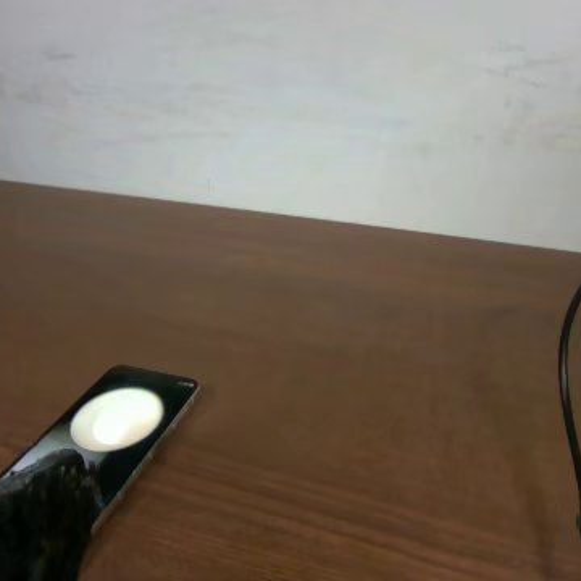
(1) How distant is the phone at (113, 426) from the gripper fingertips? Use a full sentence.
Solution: Right now, the phone at (113, 426) is 27.9 cm from the gripper tips.
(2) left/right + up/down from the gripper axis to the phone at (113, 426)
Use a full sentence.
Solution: Aligning the claw with the phone at (113, 426) in the tool frame takes 14.6 cm left and 14.3 cm down.
